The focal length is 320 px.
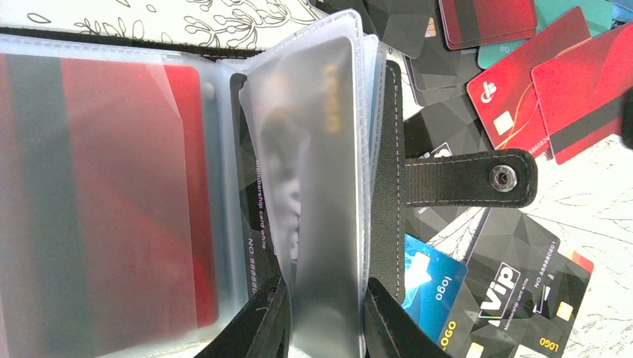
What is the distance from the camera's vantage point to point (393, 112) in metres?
0.13

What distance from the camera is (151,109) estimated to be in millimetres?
98

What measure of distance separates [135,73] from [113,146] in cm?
2.3

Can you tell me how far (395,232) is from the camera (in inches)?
5.30

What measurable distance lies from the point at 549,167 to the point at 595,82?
53mm

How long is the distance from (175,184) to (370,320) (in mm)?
71

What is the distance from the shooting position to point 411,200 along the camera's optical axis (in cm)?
14.1

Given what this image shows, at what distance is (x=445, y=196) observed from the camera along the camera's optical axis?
0.14 metres

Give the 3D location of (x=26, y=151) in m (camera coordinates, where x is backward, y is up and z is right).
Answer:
(-0.089, 0.008, -0.081)

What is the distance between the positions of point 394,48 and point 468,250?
102mm

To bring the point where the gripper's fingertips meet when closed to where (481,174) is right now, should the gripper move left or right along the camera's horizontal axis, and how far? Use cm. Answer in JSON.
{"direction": "right", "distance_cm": 6.0}

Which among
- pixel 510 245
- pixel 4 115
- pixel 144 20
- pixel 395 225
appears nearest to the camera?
pixel 4 115

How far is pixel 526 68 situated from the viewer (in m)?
0.16

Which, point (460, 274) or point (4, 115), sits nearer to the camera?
point (4, 115)

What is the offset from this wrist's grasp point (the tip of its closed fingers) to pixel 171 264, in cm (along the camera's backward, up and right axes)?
(-0.9, 0.6, -4.9)

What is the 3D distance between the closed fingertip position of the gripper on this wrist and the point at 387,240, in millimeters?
47

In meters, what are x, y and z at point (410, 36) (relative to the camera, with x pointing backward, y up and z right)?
(-0.139, 0.061, 0.040)

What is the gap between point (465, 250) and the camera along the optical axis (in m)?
0.16

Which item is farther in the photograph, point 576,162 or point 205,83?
point 576,162

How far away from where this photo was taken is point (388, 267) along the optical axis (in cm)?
13.3

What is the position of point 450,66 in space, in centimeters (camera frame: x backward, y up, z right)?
(-14.8, 5.1, 6.1)

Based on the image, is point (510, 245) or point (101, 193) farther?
point (510, 245)

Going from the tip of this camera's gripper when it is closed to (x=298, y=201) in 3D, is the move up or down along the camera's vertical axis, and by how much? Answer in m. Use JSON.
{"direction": "up", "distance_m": 0.028}

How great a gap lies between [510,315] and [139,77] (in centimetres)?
19.5

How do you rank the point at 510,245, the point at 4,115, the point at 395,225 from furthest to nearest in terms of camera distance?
the point at 510,245, the point at 395,225, the point at 4,115

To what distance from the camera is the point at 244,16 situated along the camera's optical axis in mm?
119

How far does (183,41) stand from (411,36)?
0.09m
